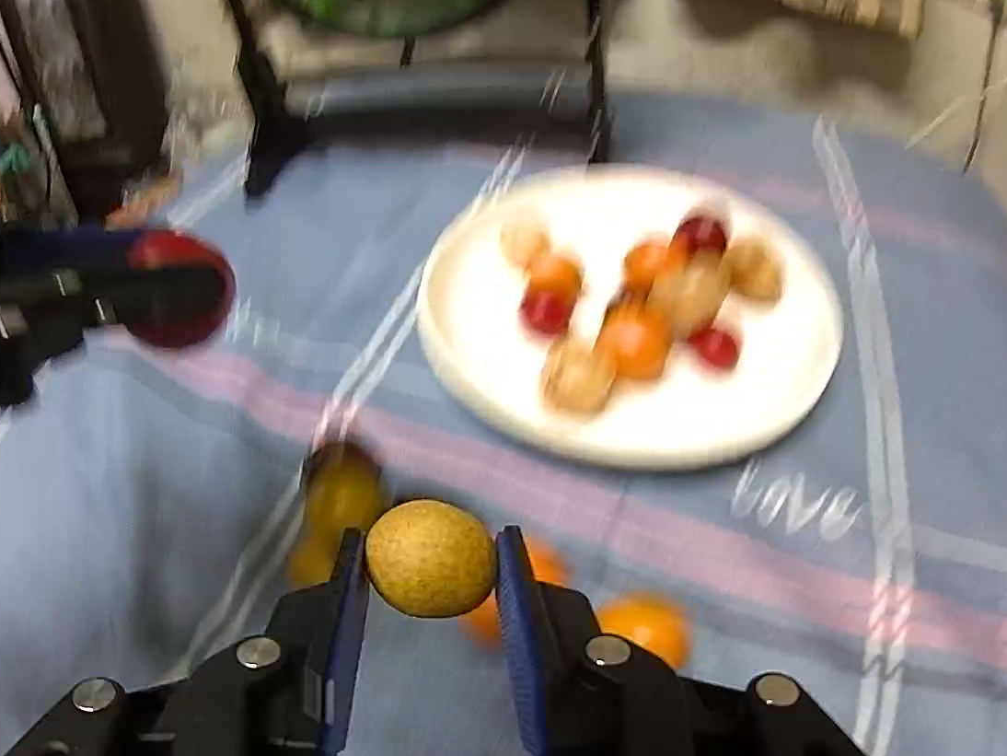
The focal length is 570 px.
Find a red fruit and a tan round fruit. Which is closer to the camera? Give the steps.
Red fruit: at (716, 346), depth ≈ 28.0 cm
Tan round fruit: at (430, 558), depth ≈ 10.6 cm
Comparison: 10.6 < 28.0
Closer to the camera: tan round fruit
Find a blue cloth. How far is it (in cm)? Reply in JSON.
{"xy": [102, 538], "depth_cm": 29.6}
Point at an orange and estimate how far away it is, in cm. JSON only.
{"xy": [639, 616], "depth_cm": 20.1}
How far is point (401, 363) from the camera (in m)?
0.35
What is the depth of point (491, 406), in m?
0.27
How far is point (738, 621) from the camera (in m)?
0.21
